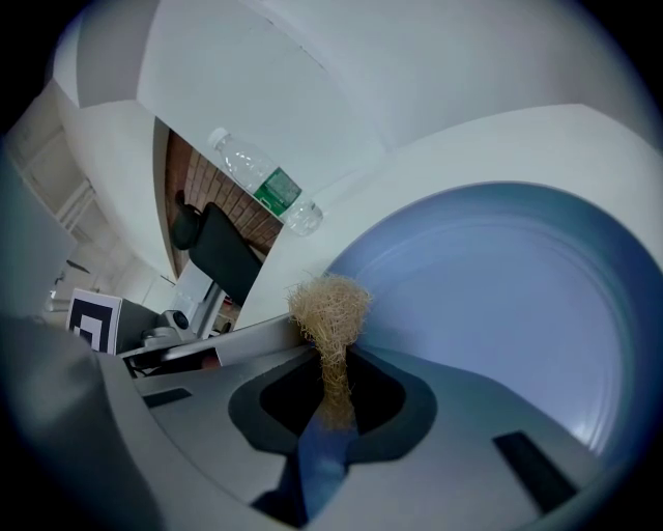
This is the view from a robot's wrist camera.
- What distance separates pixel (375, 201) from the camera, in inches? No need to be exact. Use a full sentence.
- Pixel (375, 201) lies at roughly 8 in from the camera.
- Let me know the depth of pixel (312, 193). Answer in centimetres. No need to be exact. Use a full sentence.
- From the lens, pixel (312, 193) is about 41 cm away.
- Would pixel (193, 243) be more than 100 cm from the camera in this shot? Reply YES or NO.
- NO
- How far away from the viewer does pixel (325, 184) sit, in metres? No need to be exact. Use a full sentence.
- Along the camera's viewing axis, pixel (325, 184) is 0.37 m out.
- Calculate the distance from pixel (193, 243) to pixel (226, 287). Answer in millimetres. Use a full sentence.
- The distance separating pixel (193, 243) and pixel (226, 287) is roughly 290 mm.
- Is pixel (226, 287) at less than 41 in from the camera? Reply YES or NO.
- YES
